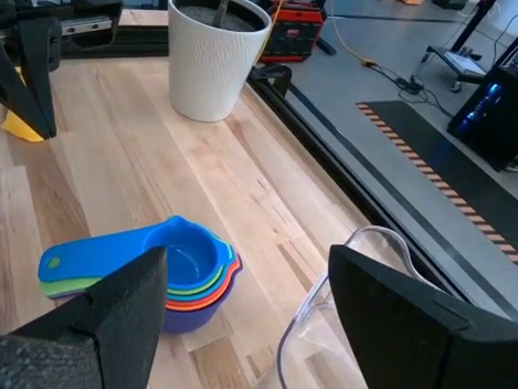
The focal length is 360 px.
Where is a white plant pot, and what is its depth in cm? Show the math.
Pixel: (213, 53)
Edges: (169, 60), (254, 60)
Size in pixels = 254 - 169 = 85 px
Actual size ≈ 11.0 cm
Depth = focal length * actual size / size in pixels = 360 * 11.0 / 85 = 46.6 cm
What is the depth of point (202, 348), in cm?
29.9
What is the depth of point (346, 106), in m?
2.470
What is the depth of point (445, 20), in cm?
436.7
